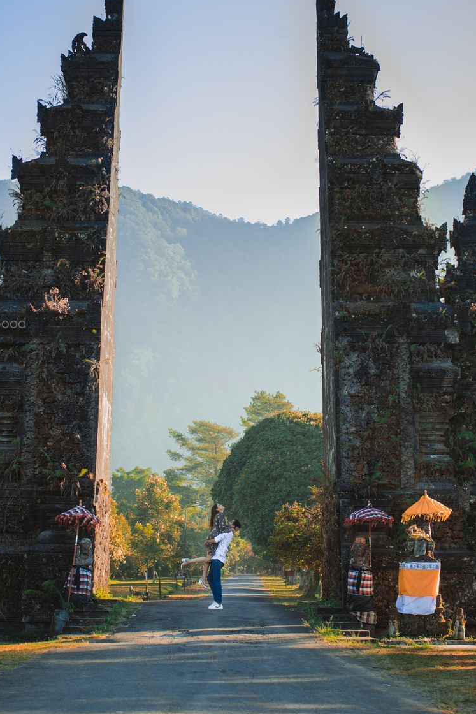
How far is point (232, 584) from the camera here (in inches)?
2043

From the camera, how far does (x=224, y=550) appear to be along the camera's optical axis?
15.3 meters

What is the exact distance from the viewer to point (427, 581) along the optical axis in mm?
14787

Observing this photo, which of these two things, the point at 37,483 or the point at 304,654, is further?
the point at 37,483

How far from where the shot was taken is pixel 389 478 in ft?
59.2

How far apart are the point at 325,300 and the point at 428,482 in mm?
4995

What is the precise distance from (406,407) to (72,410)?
24.2ft

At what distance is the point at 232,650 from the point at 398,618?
5.17 m

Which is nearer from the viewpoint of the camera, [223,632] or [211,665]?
[211,665]

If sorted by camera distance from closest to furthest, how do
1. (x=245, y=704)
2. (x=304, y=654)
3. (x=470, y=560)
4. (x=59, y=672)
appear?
1. (x=245, y=704)
2. (x=59, y=672)
3. (x=304, y=654)
4. (x=470, y=560)

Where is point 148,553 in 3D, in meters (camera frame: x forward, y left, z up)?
(47.06, 5.08, -11.08)

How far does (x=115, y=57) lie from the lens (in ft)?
72.3

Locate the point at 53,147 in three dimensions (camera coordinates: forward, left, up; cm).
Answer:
(2124, 481, 547)

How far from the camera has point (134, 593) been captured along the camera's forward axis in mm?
29390

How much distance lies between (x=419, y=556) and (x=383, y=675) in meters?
4.41

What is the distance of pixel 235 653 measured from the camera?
12.2 meters

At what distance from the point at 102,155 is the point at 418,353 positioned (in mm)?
9379

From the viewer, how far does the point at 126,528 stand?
50.4m

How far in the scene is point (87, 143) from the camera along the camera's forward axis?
2123cm

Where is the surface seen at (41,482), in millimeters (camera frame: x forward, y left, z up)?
(18210, 4338, -2753)

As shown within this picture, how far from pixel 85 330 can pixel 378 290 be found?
6824 mm

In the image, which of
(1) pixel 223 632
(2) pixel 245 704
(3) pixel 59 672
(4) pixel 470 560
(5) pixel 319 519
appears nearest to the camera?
(2) pixel 245 704

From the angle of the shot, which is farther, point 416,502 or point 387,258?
point 387,258
